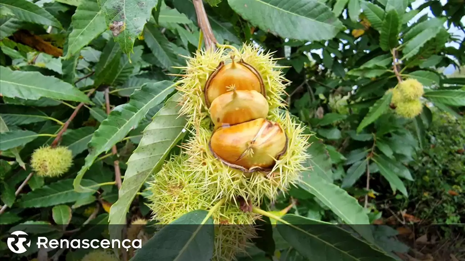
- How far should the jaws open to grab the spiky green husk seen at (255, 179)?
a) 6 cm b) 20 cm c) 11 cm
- a)
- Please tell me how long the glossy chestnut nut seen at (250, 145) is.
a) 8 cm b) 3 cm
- b)
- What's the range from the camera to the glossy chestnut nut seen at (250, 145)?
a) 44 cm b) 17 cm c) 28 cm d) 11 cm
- b)
